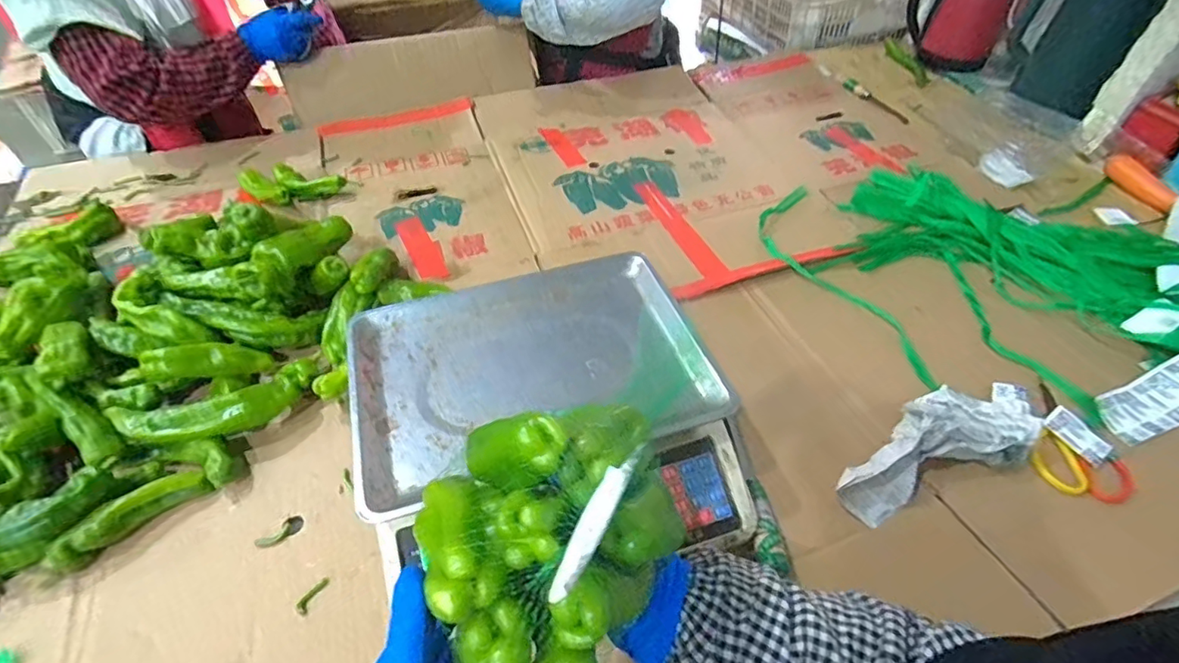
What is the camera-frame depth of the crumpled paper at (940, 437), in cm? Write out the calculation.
Edge pixels: (836, 492), (1032, 405)
True size across the view ≈ 22.8 cm
Size in the image = sqrt((1032 - 836)^2 + (492 - 405)^2) = 214 px
Focal length ≈ 550 px
Distance = focal length * true size / size in the image = 550 * 22.8 / 214 = 58.6 cm
